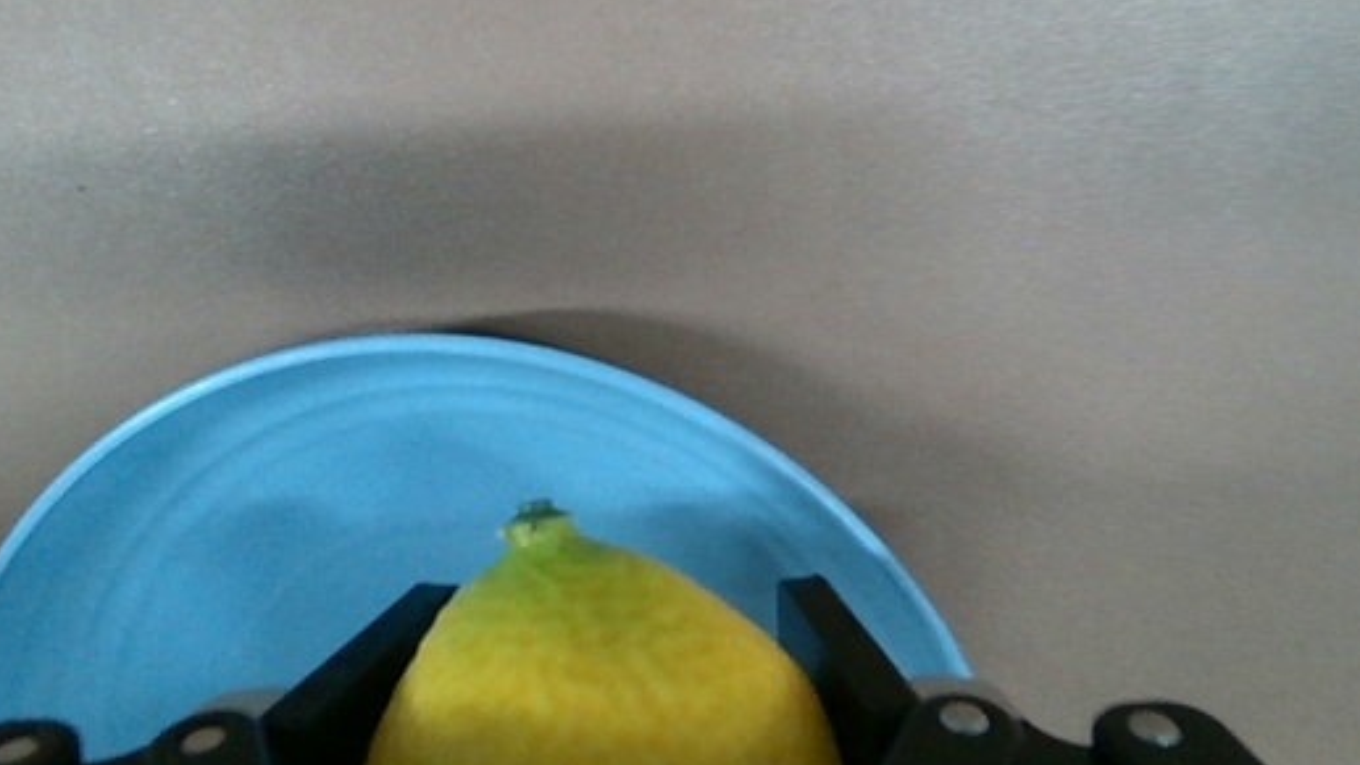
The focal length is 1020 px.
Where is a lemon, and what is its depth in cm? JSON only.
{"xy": [587, 711], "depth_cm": 11.0}
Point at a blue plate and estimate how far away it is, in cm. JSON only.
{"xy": [238, 532], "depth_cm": 19.9}
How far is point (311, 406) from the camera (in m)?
0.19
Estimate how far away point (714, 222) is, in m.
0.19
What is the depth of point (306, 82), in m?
0.19
